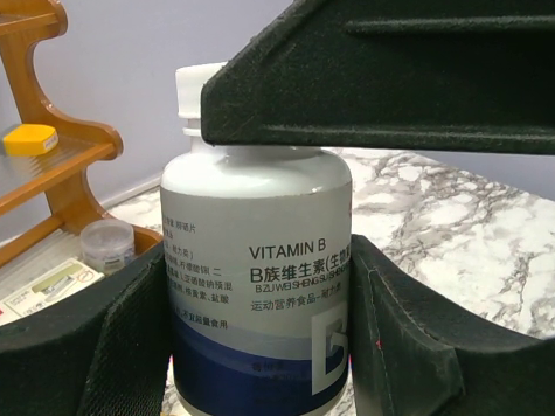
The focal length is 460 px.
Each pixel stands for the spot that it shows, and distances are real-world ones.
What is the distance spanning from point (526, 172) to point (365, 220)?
30.3cm

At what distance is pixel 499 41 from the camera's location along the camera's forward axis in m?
0.09

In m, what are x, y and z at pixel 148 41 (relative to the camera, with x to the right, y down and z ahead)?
(-0.190, -0.247, 0.670)

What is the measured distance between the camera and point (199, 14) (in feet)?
2.34

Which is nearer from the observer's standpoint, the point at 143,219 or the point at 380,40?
the point at 380,40

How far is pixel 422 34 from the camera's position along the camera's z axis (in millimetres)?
87

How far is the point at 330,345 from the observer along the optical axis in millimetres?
114

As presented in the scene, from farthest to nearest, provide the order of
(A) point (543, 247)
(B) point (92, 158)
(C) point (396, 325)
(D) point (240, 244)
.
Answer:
(A) point (543, 247)
(B) point (92, 158)
(D) point (240, 244)
(C) point (396, 325)

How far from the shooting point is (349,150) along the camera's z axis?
83.8cm

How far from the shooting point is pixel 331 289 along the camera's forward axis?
11.0 cm

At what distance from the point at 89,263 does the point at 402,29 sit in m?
0.51

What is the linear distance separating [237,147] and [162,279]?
39mm

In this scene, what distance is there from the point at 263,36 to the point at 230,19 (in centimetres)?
73.4

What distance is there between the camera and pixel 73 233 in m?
0.62

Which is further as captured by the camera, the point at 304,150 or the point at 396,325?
the point at 304,150

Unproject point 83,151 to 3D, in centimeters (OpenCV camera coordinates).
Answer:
(-21.1, -6.2, 49.9)

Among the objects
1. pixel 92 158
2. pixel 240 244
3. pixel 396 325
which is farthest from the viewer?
pixel 92 158

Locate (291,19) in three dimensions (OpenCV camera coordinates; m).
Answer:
(0.003, -0.037, 0.087)

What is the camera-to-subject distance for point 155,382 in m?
0.11

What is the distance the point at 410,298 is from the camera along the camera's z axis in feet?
0.30

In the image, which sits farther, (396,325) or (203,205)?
(203,205)

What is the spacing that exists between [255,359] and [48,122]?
1.690ft

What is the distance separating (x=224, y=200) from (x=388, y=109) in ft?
0.13
